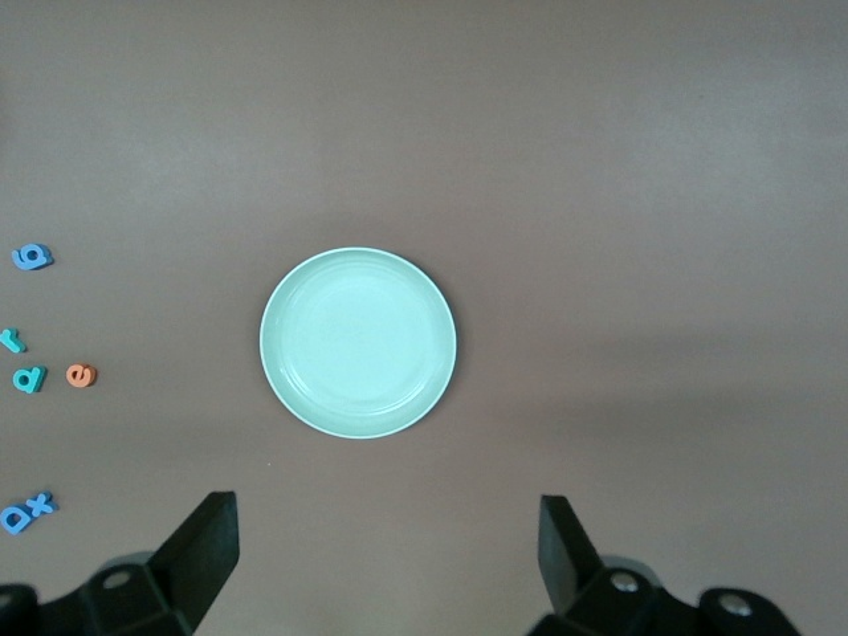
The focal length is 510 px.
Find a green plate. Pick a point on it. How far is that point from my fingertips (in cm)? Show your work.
Where the fingertips would meet: at (393, 506), depth ≈ 16.4 cm
Green plate: at (358, 342), depth ≈ 53.5 cm
Ahead = object depth − fingertip depth = 53.5 − 16.4 = 37.1 cm
Right of the fingertips ≈ -6.1 cm
Down from the fingertips ≈ -3.6 cm
Straight-line distance = √(ahead² + right² + down²) = √(37.1² + (-6.1)² + (-3.6)²) = 37.8 cm
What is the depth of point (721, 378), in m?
0.541
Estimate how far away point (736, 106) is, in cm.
49.5
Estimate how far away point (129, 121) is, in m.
0.508
